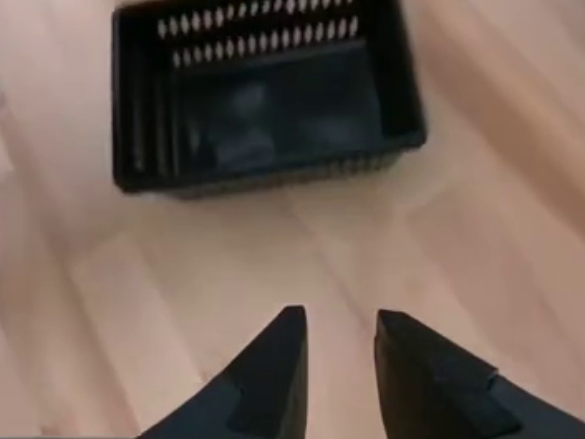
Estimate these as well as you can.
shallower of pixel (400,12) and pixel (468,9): pixel (400,12)
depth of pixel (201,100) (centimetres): 35
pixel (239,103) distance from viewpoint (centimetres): 35
